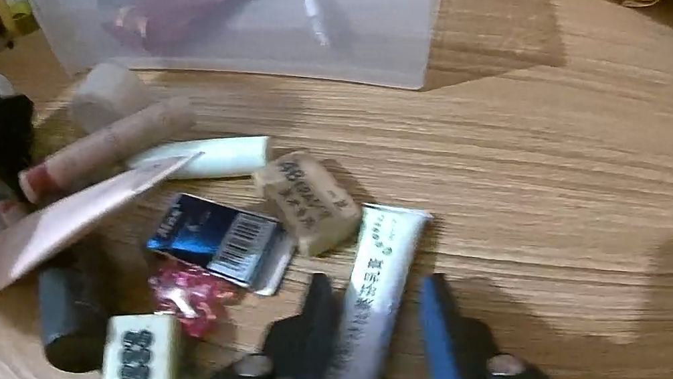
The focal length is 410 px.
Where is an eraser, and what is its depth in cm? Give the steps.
Location: (308, 204)
Edge pixels: (281, 223), (336, 179)
Span in the image = √((336 - 281)² + (223 - 179)²) = 70 px
Physical span ≈ 2.5 cm
Distance = focal length · physical span / span in the image = 410 · 2.5 / 70 = 14.6 cm
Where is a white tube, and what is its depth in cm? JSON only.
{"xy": [382, 284], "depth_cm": 12.6}
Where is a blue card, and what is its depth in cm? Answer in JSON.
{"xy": [218, 238], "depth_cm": 13.9}
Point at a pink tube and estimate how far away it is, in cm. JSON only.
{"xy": [74, 224], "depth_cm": 9.9}
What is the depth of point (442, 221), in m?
0.15
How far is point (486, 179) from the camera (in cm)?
16.0
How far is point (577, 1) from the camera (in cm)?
25.9
